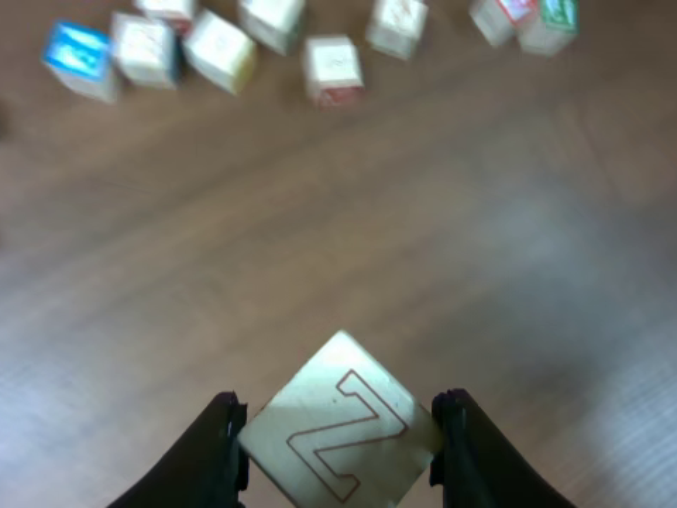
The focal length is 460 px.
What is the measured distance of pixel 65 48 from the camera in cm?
28.2

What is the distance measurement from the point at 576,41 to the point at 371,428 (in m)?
0.405

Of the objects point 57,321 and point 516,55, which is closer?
point 57,321

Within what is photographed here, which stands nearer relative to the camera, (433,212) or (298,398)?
(298,398)

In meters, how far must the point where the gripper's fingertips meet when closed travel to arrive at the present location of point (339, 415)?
0.003

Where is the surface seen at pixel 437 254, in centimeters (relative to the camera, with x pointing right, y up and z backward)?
(7.3, -0.1, -33.3)

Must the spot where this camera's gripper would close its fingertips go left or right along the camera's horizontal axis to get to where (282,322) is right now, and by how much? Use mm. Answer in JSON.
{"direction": "left", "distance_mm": 38}

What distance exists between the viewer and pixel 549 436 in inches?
12.89

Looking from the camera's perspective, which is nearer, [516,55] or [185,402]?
[185,402]

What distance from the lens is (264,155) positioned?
324 millimetres

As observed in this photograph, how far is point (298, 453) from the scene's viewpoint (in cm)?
9.0

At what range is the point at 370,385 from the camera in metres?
0.095

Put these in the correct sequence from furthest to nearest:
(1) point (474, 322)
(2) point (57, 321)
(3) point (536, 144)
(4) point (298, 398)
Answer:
(3) point (536, 144), (1) point (474, 322), (2) point (57, 321), (4) point (298, 398)

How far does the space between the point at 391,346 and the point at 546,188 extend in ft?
0.572

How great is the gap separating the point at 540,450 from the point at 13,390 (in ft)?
1.158

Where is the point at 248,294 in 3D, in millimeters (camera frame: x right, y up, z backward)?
(-60, -27, -309)

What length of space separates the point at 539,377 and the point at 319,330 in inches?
6.53

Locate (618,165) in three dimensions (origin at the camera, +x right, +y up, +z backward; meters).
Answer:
(0.228, 0.072, -0.368)

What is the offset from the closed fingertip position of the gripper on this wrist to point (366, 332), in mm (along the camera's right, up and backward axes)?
(19, -20, -222)

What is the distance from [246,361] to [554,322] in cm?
22.7

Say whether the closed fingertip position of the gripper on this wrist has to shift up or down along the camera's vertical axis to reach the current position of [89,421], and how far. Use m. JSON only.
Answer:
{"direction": "down", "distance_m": 0.070}

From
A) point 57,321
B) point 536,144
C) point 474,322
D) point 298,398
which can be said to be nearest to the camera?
point 298,398

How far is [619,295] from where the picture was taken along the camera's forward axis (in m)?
0.351

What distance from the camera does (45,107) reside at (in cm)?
30.6

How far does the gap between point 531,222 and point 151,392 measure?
295 millimetres

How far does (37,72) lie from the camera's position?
308mm

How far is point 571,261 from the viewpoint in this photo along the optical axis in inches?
13.74
